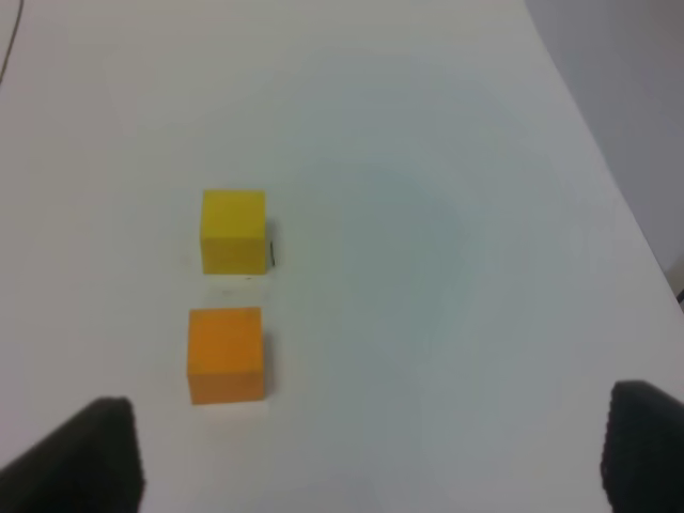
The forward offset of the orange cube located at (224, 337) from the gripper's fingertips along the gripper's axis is 21.6 cm.
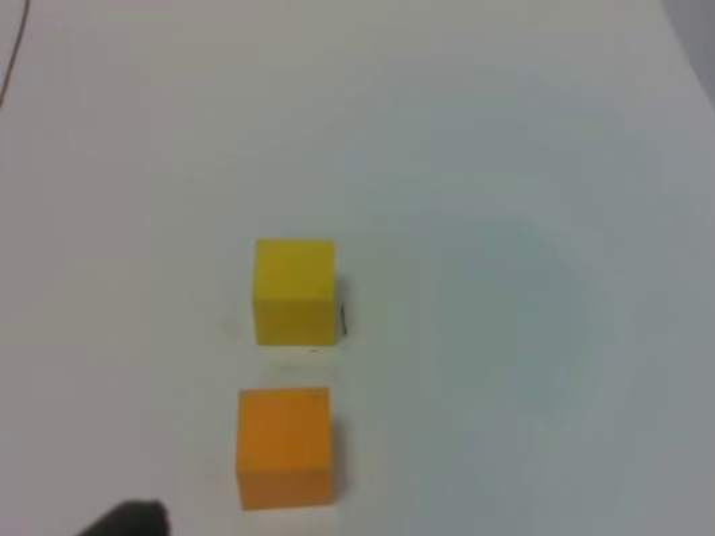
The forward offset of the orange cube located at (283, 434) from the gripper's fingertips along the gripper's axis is 21.3 cm.
